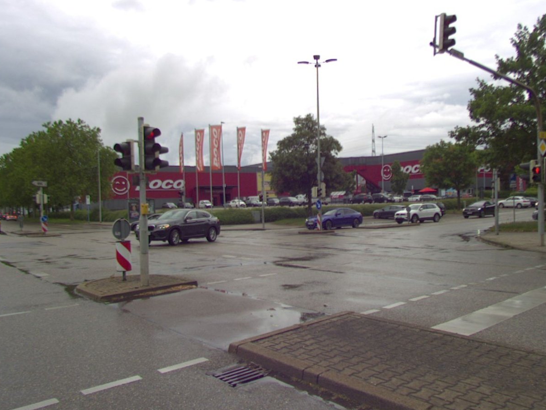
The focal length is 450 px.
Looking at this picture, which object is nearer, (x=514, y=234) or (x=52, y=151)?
(x=514, y=234)

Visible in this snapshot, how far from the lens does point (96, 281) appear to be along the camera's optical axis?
934cm

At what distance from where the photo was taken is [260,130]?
46.5 metres

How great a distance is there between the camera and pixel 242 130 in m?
43.8

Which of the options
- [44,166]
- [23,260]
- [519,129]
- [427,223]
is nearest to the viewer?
[23,260]

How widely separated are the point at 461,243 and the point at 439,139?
39985mm

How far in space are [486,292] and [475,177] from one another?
51204 millimetres

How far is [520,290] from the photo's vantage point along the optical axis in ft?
24.4

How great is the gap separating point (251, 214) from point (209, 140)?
25.5ft

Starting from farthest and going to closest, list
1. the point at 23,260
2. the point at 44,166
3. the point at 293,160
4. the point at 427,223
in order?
the point at 44,166 > the point at 293,160 > the point at 427,223 > the point at 23,260

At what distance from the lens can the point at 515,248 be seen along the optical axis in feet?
50.0

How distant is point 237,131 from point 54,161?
101 ft

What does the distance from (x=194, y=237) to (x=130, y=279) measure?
1206 centimetres

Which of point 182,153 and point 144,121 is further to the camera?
point 182,153

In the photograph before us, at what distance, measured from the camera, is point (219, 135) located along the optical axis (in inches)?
1661

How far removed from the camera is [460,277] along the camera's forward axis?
9.04m

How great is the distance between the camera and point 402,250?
50.0 ft

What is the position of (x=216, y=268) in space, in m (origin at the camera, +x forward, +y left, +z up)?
(11.55, 1.42, -1.57)

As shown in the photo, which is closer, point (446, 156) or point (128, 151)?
point (128, 151)

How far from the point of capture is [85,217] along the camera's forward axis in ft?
234

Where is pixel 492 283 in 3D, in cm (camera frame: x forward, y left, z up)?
(825, -406, -140)

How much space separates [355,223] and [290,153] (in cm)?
1011

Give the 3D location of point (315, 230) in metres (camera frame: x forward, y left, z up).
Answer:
(27.99, -2.65, -1.52)
